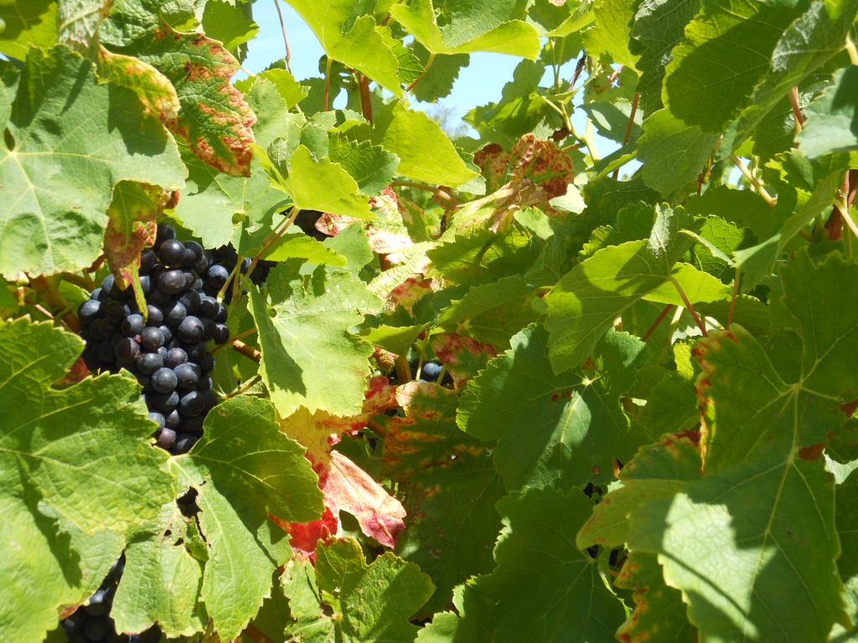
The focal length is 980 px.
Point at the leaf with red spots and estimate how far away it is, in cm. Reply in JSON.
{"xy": [441, 490], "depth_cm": 64.6}
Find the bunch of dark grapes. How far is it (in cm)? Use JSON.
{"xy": [163, 334], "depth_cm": 56.0}
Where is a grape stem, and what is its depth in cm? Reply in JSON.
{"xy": [427, 189], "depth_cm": 77.4}
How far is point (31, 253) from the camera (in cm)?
48.4
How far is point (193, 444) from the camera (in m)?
0.572
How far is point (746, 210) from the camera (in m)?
0.695
